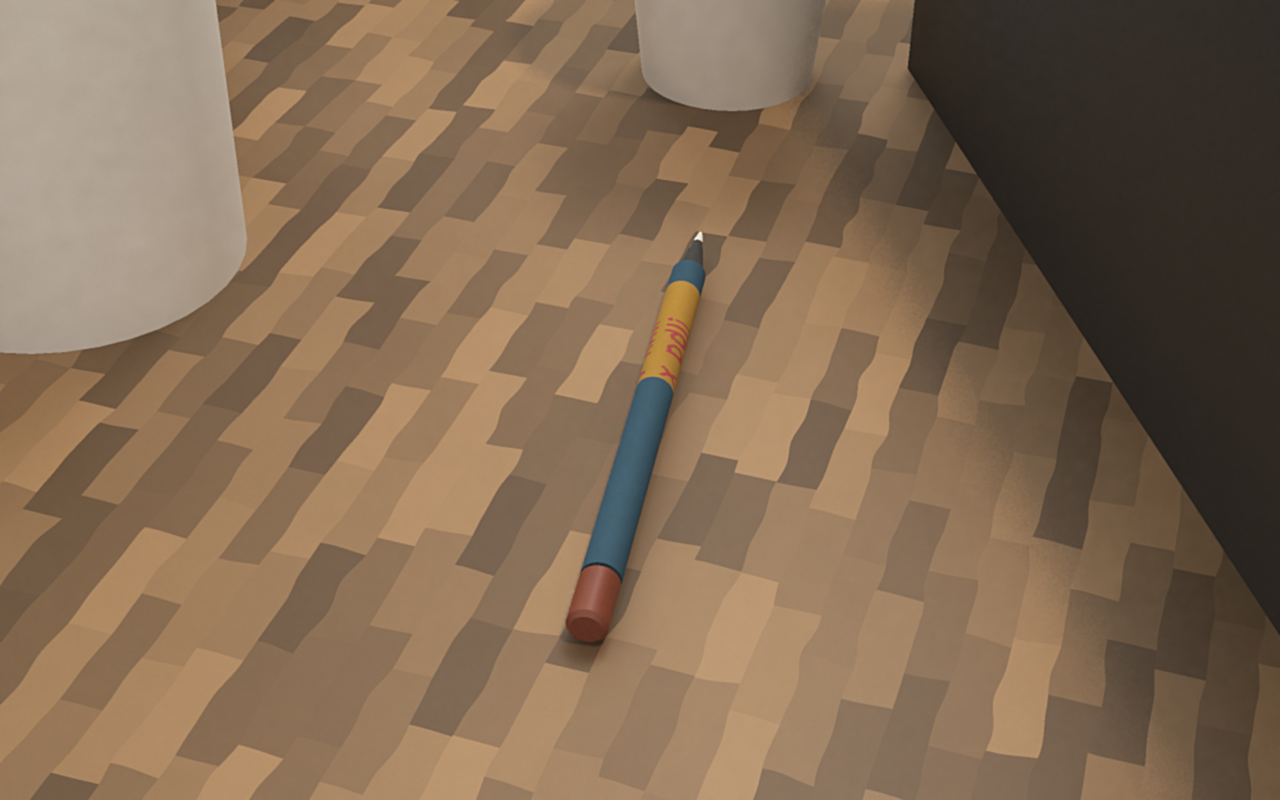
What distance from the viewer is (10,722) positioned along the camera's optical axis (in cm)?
33.8

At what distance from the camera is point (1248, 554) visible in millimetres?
369

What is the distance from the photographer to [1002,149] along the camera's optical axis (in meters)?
0.48

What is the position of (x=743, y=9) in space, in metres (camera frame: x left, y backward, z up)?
(-0.028, -0.508, 0.106)

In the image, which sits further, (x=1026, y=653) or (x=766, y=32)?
(x=766, y=32)

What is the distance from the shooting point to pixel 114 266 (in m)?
0.42

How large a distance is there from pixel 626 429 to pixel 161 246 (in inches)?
4.67

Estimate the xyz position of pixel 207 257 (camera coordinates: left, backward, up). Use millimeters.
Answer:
(102, -444, 34)

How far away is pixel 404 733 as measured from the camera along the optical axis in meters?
0.34

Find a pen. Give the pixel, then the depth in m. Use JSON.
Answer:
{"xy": [636, 453], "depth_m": 0.390}

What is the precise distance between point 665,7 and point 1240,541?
0.23 meters

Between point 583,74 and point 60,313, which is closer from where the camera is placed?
point 60,313

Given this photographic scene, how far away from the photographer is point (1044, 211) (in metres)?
0.46

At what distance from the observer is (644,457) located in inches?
15.36

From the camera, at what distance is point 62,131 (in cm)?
40.1

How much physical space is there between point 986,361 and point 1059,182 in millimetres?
49

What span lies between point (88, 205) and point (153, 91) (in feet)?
0.10

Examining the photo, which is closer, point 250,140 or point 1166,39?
point 1166,39
